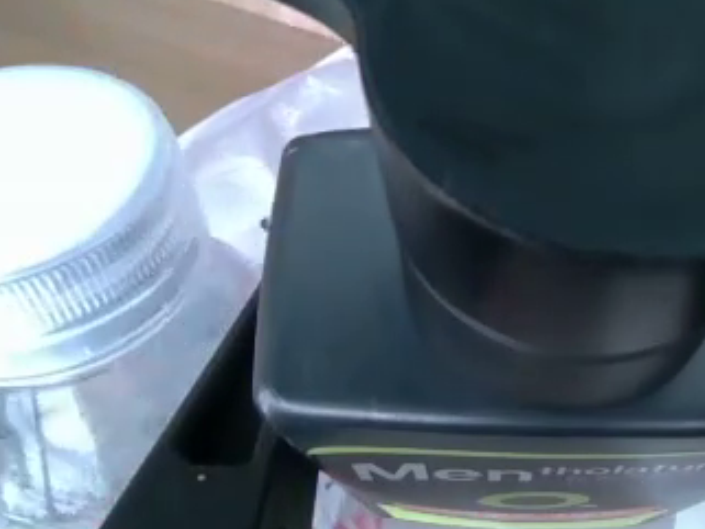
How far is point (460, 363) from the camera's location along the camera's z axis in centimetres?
6.9

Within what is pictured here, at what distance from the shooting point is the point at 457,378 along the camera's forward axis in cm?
7.1

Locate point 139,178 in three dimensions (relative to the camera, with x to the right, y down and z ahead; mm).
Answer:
(-26, -10, 92)

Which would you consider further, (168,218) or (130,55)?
(130,55)

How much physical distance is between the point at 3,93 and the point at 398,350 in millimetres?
64

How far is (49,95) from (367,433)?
62 mm

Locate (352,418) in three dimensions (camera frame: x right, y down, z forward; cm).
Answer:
(0.0, 1.6, 7.3)

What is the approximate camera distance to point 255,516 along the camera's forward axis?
0.256 feet

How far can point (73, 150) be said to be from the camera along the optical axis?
0.309 feet

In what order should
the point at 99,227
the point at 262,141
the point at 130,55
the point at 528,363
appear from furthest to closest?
the point at 130,55, the point at 262,141, the point at 99,227, the point at 528,363

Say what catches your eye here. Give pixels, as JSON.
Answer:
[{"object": "black container", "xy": [556, 345]}]

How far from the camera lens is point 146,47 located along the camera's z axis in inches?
16.21

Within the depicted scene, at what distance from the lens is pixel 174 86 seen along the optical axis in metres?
0.387

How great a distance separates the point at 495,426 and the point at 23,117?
0.071 meters

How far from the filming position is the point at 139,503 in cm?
8.0

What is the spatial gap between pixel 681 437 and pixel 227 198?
15.2 centimetres

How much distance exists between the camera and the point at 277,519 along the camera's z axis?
3.28 inches

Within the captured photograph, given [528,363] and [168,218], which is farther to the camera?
[168,218]
